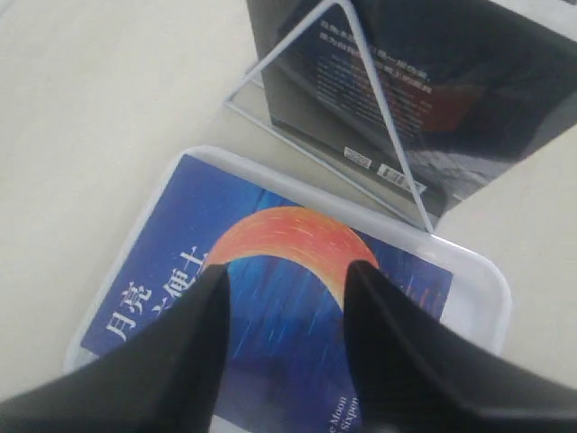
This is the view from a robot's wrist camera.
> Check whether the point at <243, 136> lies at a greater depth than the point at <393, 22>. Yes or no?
Yes
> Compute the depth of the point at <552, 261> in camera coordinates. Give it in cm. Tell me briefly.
Looks like 31.7 centimetres.
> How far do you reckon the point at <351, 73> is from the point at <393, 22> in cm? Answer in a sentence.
I get 4.8 centimetres.
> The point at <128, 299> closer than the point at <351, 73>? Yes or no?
No
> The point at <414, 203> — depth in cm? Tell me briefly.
Close to 33.2 centimetres.
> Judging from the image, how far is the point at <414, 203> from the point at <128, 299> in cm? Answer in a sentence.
That's roughly 21.9 centimetres.
